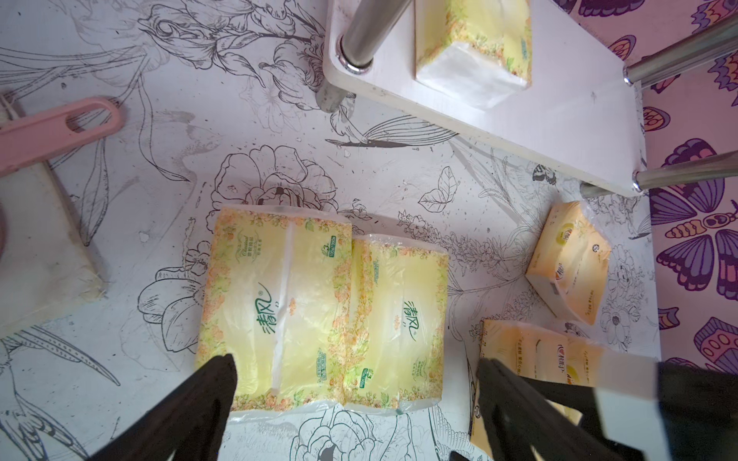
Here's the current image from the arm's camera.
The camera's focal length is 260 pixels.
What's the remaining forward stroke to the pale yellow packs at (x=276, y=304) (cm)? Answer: About 7.0 centimetres.
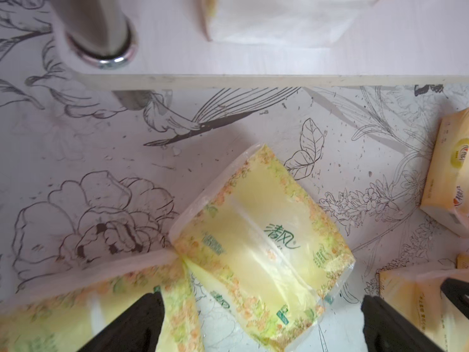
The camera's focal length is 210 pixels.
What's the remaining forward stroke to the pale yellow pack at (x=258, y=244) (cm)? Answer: About 6.3 centimetres.
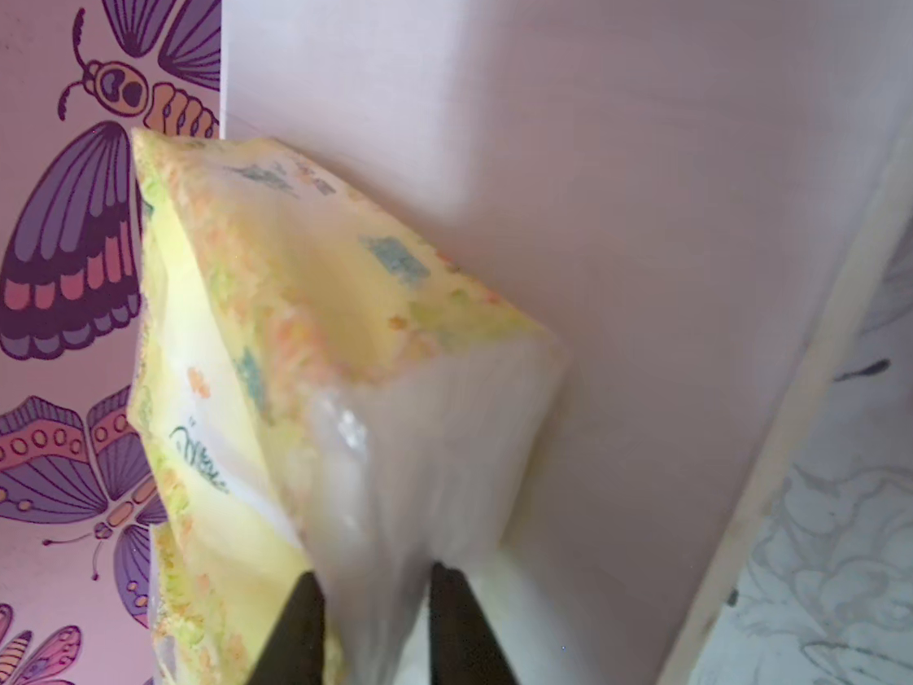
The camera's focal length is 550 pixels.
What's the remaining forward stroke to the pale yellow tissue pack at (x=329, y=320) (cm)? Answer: About 1.1 centimetres.
